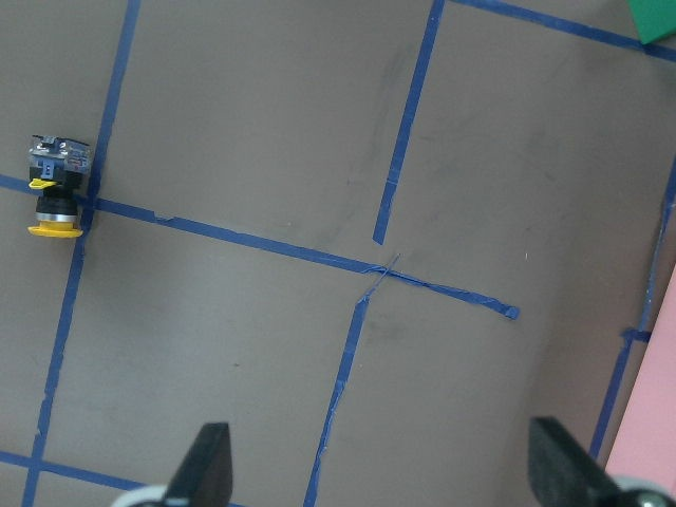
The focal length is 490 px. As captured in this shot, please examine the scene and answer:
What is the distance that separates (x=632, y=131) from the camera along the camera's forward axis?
16.28 inches

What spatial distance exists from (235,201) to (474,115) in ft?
0.701

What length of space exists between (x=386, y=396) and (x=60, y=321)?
28.8 centimetres

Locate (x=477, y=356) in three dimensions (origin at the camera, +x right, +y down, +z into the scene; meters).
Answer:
(0.121, 0.088, 0.429)

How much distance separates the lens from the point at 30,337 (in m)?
0.420

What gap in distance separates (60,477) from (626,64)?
1.978ft

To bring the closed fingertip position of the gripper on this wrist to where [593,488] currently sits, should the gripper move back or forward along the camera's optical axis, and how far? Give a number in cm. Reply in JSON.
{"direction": "back", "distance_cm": 5.1}

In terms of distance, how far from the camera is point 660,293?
42.5 cm

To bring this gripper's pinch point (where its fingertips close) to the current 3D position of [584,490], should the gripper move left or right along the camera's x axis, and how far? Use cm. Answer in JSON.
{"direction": "right", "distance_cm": 4.4}

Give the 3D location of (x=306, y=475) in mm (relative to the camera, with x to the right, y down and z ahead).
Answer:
(-29, 196, 435)

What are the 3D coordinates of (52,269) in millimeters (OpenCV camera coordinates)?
(-244, 12, 416)

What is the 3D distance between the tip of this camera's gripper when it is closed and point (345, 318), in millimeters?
263

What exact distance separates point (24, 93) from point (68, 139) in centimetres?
7.0

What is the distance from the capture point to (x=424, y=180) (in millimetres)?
415

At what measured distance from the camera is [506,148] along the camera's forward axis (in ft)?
1.356

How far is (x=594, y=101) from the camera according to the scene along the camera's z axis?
411mm

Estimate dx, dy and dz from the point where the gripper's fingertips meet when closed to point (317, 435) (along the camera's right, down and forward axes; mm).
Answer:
(-32, 101, 272)

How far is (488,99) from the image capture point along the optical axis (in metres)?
0.409

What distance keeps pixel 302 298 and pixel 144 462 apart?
0.663ft

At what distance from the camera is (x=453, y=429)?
43.4cm

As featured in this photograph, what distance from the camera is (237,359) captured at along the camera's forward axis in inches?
16.73

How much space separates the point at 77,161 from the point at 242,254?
0.486 ft
